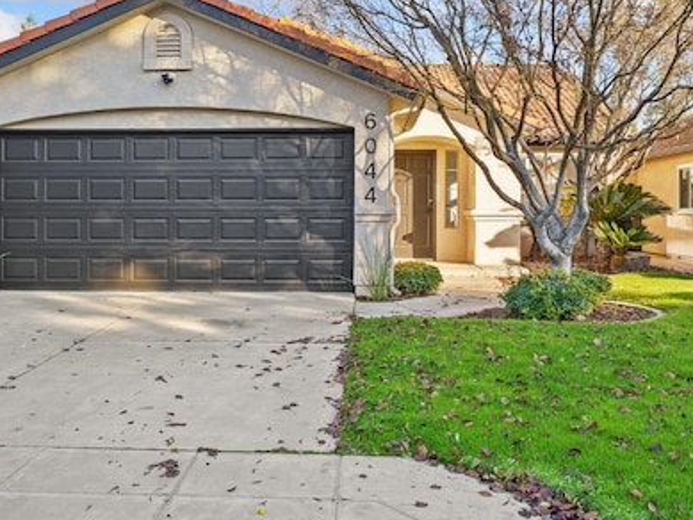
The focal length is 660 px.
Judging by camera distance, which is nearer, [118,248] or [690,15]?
[690,15]

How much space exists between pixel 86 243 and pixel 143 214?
0.98 meters

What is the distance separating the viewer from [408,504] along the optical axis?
340 cm

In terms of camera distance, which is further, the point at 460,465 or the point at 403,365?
the point at 403,365

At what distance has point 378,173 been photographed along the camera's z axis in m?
9.74

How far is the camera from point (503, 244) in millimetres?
13627

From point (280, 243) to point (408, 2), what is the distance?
3.87 meters

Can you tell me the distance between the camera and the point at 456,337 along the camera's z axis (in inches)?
268

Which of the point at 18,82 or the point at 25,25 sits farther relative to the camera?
the point at 25,25

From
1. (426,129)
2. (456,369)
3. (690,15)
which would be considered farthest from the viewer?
(426,129)

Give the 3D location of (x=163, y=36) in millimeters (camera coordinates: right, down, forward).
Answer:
(-2722, -3312, 9521)

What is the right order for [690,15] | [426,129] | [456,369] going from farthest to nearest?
[426,129] > [690,15] > [456,369]

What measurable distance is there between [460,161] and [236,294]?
21.7ft

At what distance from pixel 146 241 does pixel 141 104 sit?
206 cm

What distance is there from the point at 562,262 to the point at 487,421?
4.71 meters

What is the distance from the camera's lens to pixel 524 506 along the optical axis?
11.2 ft

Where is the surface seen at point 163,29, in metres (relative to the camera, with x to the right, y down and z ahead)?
(-2.72, -3.41, 9.51)

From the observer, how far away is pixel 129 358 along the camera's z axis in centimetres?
626

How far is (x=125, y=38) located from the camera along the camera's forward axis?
378 inches

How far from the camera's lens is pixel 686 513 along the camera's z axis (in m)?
3.29

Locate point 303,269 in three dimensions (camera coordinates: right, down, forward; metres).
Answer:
(-0.65, 0.14, 9.96)

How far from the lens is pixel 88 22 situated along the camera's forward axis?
9.10 m

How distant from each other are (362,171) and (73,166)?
14.5 ft
